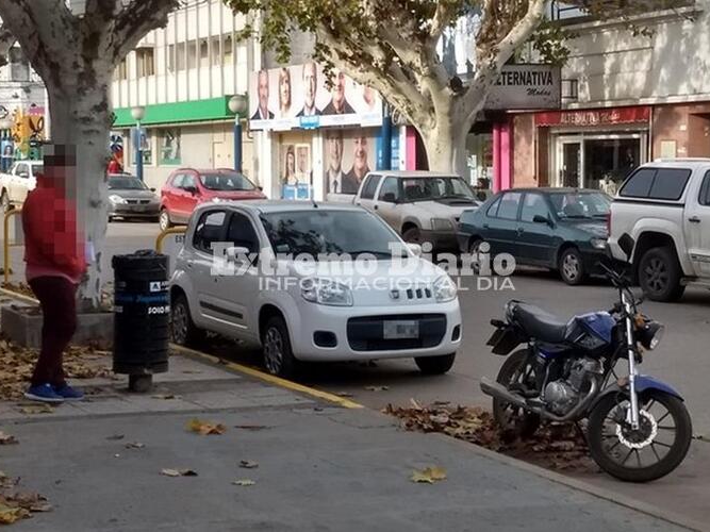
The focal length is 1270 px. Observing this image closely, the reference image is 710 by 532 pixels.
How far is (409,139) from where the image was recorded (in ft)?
118

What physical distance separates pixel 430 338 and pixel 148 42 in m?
46.1

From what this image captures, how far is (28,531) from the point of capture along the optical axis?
6.19 m

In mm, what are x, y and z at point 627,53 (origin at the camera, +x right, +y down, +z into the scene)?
(6174, -4811, 28644)

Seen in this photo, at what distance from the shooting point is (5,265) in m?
20.3

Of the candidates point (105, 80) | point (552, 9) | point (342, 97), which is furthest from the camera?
point (342, 97)

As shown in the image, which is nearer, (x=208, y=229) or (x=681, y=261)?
(x=208, y=229)

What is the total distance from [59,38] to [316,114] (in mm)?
28097

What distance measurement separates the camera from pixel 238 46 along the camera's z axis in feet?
153

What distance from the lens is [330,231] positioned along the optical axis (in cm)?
1222

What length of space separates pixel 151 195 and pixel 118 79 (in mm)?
21974

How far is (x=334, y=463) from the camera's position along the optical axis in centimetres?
784

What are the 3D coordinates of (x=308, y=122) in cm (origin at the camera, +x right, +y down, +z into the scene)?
(-150, -459, 4061)

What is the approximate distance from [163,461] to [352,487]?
4.22 ft

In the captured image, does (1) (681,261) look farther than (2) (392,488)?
Yes

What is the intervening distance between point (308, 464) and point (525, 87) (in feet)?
75.9

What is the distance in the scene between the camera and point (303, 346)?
36.5ft

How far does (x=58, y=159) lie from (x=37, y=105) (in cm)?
6390

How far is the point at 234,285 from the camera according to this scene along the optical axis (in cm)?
1227

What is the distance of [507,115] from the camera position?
32.3m

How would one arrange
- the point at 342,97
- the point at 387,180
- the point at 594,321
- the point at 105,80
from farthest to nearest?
the point at 342,97
the point at 387,180
the point at 105,80
the point at 594,321

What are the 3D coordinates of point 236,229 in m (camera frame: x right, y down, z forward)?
(-1.18, -0.37, 12.67)

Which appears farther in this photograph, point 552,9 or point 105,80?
point 552,9
